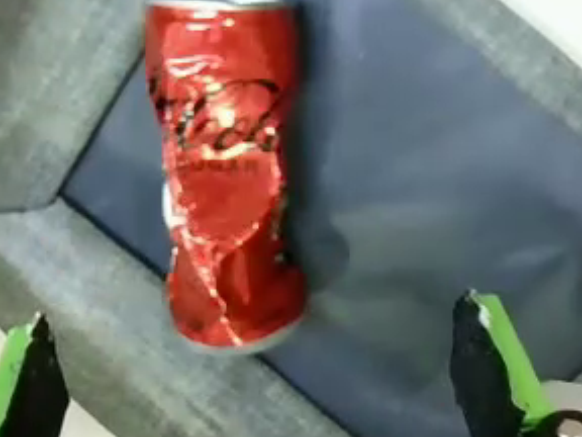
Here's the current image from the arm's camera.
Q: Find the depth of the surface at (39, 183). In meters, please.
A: Looks like 0.306m.
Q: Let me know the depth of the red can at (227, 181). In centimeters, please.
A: 24.6cm or so.
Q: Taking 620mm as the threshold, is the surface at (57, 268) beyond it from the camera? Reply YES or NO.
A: NO.
